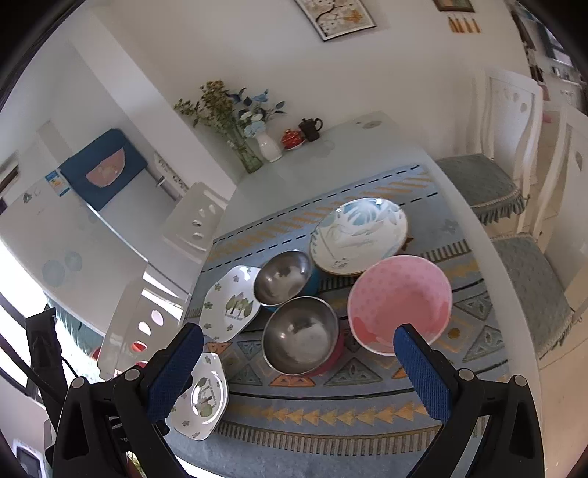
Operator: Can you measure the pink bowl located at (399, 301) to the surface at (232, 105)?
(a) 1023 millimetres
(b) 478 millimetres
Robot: a
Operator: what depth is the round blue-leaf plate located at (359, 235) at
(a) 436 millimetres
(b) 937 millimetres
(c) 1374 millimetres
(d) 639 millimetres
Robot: a
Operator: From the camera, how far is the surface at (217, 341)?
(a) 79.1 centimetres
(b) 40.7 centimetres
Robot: b
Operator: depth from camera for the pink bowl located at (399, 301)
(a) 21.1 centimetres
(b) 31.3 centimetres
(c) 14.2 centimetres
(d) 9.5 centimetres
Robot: b
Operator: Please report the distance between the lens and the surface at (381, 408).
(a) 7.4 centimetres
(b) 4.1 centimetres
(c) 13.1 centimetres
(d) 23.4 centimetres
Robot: d
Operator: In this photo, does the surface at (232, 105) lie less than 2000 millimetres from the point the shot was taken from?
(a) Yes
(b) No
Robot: a
